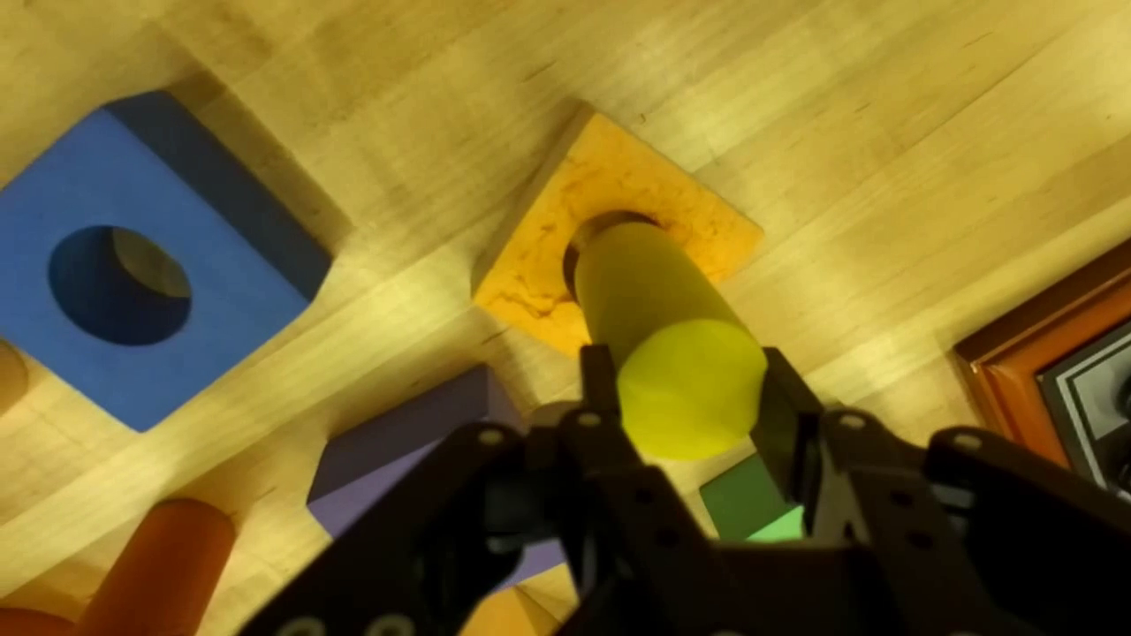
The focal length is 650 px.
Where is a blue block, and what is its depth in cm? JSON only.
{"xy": [205, 266], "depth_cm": 18.7}
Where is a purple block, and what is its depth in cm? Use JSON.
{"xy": [420, 433], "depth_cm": 23.3}
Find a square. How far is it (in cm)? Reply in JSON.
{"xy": [610, 172], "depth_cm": 20.5}
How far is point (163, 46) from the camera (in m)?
0.195
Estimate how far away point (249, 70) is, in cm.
20.0
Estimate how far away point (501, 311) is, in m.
0.220
